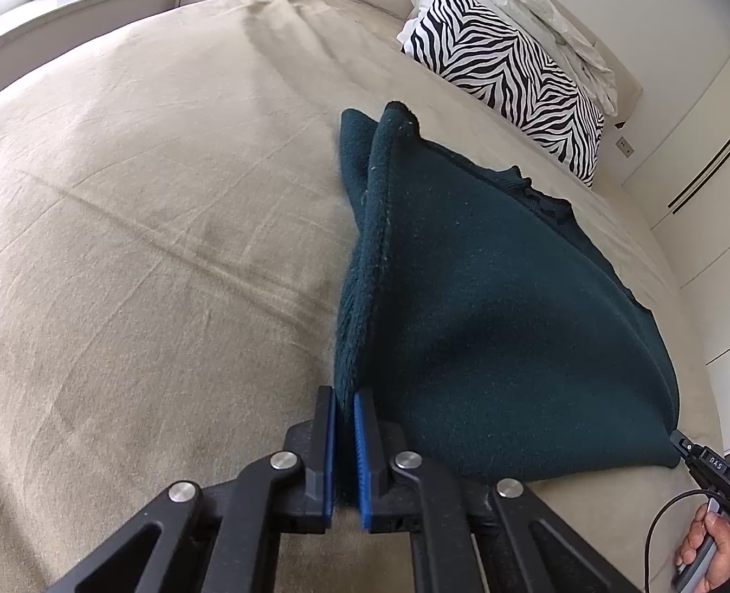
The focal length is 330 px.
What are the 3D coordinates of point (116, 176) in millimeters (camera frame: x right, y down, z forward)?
(-118, -60, 119)

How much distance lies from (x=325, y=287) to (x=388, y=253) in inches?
1.35

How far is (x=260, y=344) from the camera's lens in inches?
4.60

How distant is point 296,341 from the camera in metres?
0.125

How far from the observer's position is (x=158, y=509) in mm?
49

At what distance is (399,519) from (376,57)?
566 millimetres

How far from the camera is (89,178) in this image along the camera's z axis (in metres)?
0.111

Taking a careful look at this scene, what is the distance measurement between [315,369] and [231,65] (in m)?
0.272

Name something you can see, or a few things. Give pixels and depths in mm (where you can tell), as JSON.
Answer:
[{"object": "zebra-print pillow", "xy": [503, 76], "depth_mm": 587}, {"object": "crumpled white cloth", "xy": [546, 11]}, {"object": "dark teal knit garment", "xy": [476, 314], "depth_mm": 166}, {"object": "beige bed sheet", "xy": [123, 260], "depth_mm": 105}]

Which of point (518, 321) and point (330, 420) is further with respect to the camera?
point (518, 321)

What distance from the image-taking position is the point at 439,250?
18.0 centimetres

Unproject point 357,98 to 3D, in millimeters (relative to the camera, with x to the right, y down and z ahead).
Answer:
(-4, -196, 285)

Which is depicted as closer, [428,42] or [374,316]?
[374,316]

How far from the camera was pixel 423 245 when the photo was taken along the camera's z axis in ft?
0.574

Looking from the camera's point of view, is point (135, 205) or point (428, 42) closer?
point (135, 205)

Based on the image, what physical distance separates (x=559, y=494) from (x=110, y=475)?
218 mm

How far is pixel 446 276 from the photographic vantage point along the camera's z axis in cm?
17.1

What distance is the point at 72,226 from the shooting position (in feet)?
0.323
